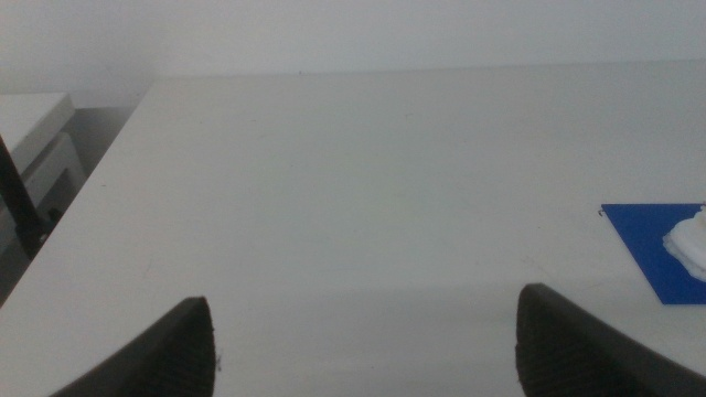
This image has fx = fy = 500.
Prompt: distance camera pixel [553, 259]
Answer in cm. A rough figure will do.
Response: Roughly 33 centimetres from the viewpoint.

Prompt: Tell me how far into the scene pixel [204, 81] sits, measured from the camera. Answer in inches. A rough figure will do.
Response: 24 inches.

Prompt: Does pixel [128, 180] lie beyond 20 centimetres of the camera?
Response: yes

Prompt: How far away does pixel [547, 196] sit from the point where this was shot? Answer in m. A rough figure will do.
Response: Maybe 0.39 metres.

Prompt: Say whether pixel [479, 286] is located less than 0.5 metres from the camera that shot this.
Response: yes

